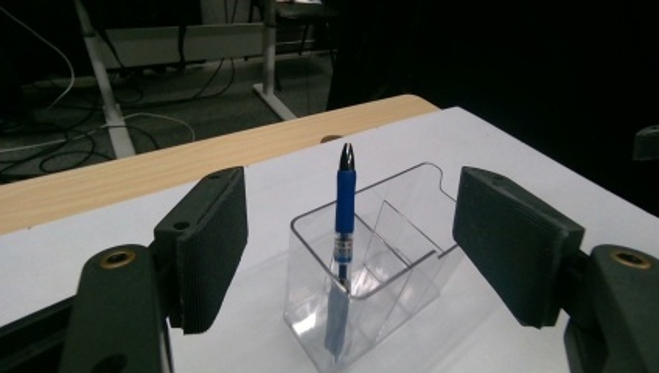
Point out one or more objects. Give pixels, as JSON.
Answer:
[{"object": "pen", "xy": [342, 226]}]

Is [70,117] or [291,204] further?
[70,117]

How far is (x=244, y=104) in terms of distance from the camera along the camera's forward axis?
5.955 feet

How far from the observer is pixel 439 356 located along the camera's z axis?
0.25 m

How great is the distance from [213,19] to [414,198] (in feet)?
7.07

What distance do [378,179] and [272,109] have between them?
4.943ft

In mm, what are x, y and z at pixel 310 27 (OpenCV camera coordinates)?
(-136, -1090, 2297)

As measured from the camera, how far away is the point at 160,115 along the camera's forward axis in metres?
1.63

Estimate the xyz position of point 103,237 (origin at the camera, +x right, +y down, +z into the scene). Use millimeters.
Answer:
(-196, 44, 290)

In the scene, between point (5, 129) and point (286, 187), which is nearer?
point (286, 187)

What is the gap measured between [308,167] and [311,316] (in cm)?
21.5

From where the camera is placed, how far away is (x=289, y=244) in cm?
20.0

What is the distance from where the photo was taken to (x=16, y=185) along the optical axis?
13.48 inches

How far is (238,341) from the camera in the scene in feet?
0.79

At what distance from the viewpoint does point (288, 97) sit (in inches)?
76.49

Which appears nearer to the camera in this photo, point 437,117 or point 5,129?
point 437,117

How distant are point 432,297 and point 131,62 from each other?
1536 mm

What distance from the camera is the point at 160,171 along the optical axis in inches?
15.29
